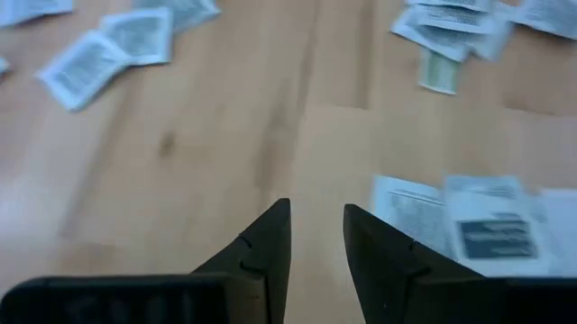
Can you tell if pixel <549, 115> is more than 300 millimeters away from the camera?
no
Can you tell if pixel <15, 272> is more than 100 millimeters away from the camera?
yes
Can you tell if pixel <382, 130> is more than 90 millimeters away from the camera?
yes
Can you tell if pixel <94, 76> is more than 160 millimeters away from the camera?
yes
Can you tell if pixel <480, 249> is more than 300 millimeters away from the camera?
no
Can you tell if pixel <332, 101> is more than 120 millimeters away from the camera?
yes
